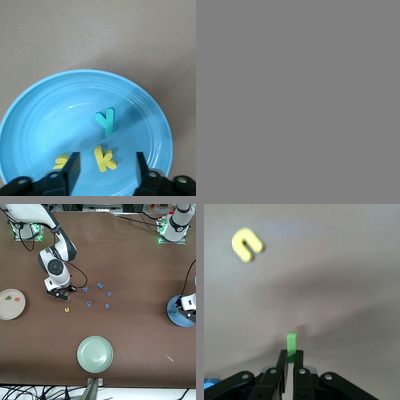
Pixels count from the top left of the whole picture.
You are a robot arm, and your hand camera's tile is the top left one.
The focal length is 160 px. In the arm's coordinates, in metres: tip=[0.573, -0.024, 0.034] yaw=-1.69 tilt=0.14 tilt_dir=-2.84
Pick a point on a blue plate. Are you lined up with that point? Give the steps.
Blue plate: at (34, 122)
Going straight down, the gripper lands at: (107, 144)
Offset right in the image ≈ -0.086 m
Offset up in the image ≈ 0.033 m
Image right, in the arm's axes = (cos(yaw), sin(yaw)) = (cos(-1.69), sin(-1.69)) = (-0.119, -0.993)
Image up, in the arm's axes = (-sin(yaw), cos(yaw)) = (0.993, -0.119)
Move = offset right × image right + offset up × image up = -0.086 × (-0.119, -0.993) + 0.033 × (0.993, -0.119) = (0.043, 0.081) m
New position = tip + move = (0.573, -0.024) + (0.043, 0.081) = (0.616, 0.057) m
Distance to move = √(0.043² + 0.081²) = 0.092 m
Lined up (within 0.02 m)? 0.092 ≥ 0.02, so no
